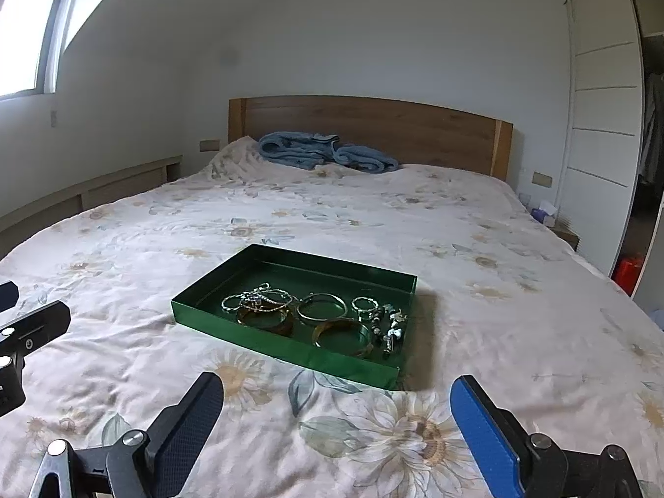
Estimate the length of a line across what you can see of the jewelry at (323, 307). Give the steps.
Actual span ≈ 7.5 cm
Edges: (295, 307), (347, 307)
Apparent span = 347 - 295 = 52 px
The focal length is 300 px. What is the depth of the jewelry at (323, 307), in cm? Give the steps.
Depth = focal length · actual span / apparent span = 300 · 7.5 / 52 = 43.3 cm
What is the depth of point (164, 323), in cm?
36.6
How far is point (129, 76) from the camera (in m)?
1.133
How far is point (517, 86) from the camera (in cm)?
139.2
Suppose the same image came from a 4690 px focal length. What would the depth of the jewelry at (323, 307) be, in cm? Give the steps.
Depth = focal length · actual span / apparent span = 4690 · 7.5 / 52 = 676.4 cm
